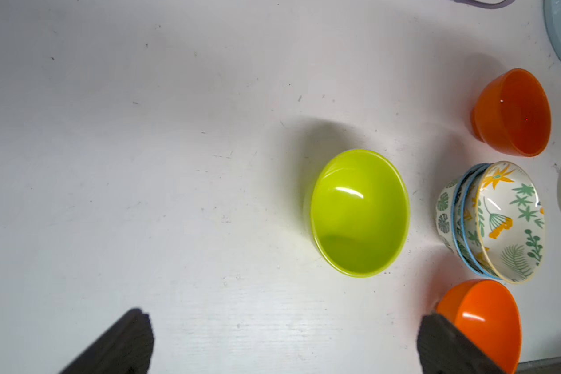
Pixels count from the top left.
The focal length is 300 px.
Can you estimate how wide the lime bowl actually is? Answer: It measures about 0.101 m.
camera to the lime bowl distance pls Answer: Its depth is about 0.325 m.
